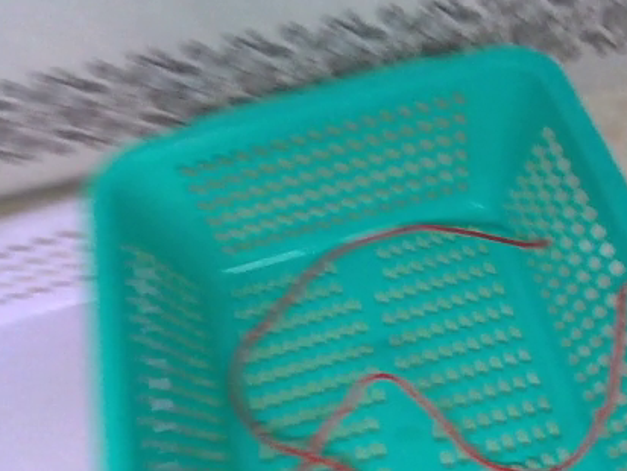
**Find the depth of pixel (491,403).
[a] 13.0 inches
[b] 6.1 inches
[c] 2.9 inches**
a

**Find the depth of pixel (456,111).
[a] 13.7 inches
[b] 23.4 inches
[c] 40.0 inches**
a

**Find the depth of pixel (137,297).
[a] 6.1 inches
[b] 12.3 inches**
b

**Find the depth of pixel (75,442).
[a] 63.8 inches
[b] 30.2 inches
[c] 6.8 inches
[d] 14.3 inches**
d

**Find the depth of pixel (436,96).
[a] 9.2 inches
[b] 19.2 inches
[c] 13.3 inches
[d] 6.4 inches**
c

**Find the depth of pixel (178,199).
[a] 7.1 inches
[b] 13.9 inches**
b

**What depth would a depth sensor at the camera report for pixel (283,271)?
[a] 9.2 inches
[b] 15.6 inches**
b

